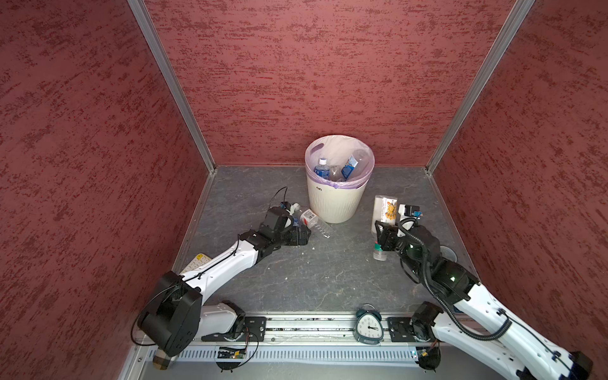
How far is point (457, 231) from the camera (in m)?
1.054
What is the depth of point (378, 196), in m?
0.752
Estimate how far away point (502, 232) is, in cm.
80.9
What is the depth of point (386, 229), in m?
0.644
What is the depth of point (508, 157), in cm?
78.4
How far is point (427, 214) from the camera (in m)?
1.061
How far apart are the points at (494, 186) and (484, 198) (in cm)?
7.0
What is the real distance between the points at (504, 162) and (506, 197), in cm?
12.0
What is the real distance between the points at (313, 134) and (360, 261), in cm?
61.0
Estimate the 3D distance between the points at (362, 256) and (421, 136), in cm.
65.2
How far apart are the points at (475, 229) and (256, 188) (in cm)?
98.9
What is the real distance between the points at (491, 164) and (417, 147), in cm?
36.1
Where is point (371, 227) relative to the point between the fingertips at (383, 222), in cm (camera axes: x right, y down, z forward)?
-3.3, 2.0, 2.0
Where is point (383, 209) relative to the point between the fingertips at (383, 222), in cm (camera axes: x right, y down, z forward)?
-0.8, -4.2, -2.2
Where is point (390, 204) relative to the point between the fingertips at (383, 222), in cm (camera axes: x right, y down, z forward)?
1.5, -5.8, -2.2
